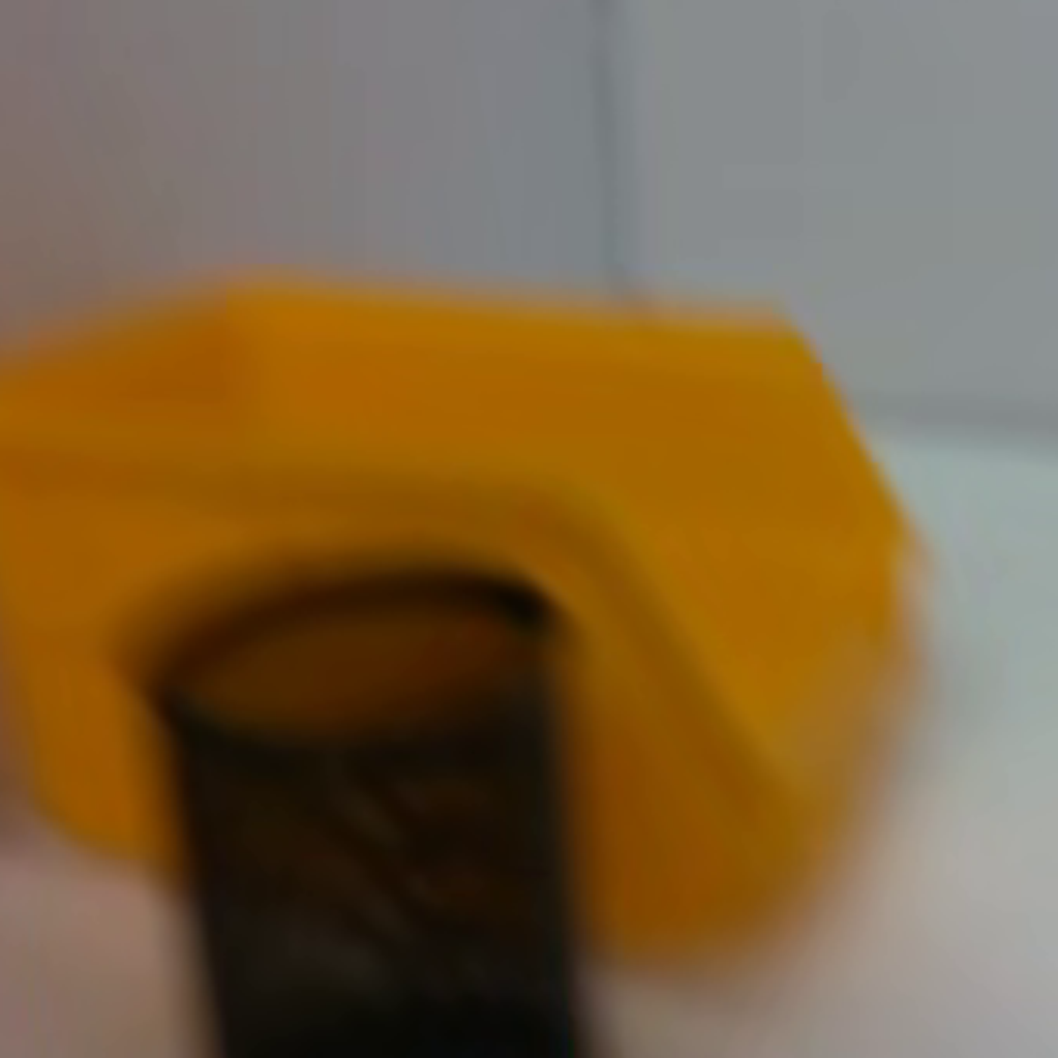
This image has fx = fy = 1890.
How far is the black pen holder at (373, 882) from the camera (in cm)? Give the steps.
Actual size ≈ 6.9 cm
Opposite edges: (187, 889), (567, 859)
Size in pixels = √((567 - 187)² + (889 - 859)²) = 381 px
Depth = focal length · actual size / size in pixels = 1890 · 6.9 / 381 = 34.2 cm
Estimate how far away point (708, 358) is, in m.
0.52
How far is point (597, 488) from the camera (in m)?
0.41
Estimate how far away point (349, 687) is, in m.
0.40
